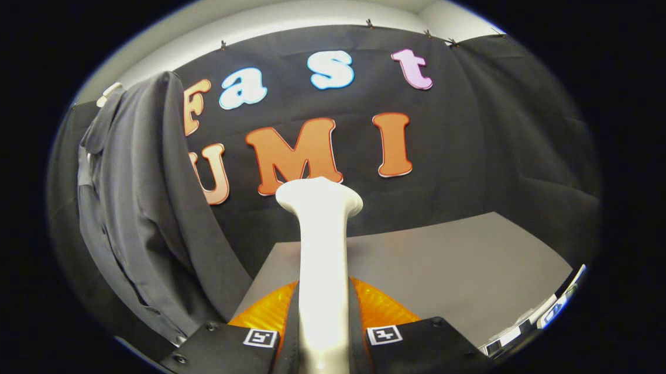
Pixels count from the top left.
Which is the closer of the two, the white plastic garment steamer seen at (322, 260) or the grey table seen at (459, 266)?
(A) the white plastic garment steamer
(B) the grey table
A
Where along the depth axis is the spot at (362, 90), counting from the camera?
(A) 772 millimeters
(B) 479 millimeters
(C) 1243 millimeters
A
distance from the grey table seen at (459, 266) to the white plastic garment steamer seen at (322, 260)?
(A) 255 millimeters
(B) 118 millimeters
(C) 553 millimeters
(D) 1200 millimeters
A
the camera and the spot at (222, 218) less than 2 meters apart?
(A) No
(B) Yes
B
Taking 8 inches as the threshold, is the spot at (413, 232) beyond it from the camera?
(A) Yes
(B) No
A
